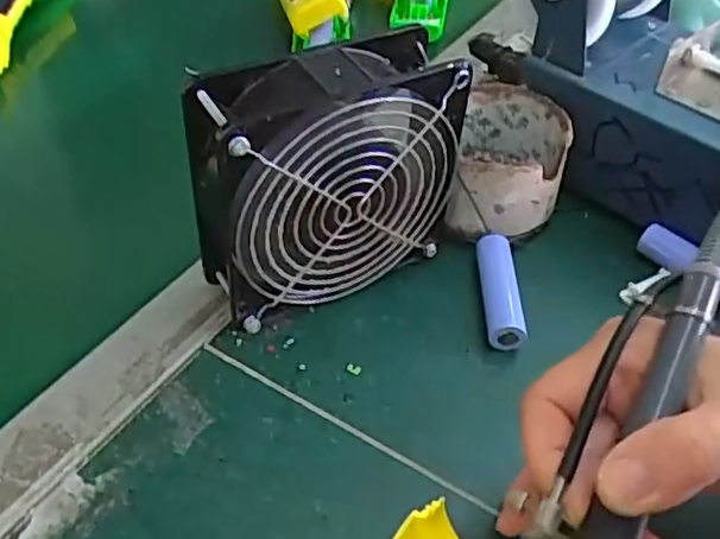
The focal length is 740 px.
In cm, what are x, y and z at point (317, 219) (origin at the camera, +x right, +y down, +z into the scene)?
(-1.9, -2.2, 32.7)

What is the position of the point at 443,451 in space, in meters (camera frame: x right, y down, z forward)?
(0.036, 0.079, 0.322)

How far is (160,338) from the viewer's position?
1.159 feet

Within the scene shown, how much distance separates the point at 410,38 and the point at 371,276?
116 mm

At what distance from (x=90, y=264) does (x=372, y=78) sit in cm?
37.1

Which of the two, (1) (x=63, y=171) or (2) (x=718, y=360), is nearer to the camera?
(2) (x=718, y=360)

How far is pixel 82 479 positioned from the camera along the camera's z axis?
299 mm

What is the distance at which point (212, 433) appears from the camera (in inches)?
12.51

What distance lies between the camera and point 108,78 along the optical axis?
83.5 centimetres

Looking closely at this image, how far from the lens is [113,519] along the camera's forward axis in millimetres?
288

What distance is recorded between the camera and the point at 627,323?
0.253 metres

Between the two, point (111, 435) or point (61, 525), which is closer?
point (61, 525)

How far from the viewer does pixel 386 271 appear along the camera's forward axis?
0.377 metres

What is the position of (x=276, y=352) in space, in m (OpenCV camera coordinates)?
(-0.040, 0.039, 0.350)

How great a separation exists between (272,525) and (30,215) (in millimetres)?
401

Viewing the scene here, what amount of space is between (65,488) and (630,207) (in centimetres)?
32.0

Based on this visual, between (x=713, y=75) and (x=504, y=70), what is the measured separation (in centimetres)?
11.4

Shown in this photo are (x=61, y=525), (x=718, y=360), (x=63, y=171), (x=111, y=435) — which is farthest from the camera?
(x=63, y=171)

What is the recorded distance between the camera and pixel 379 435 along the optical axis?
0.321 meters

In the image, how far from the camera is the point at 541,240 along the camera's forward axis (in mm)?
414

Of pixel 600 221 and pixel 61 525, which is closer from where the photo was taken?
pixel 61 525

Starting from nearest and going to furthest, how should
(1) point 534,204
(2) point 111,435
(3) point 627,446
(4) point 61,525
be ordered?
(3) point 627,446
(4) point 61,525
(2) point 111,435
(1) point 534,204

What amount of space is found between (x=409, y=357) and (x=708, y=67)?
234 mm
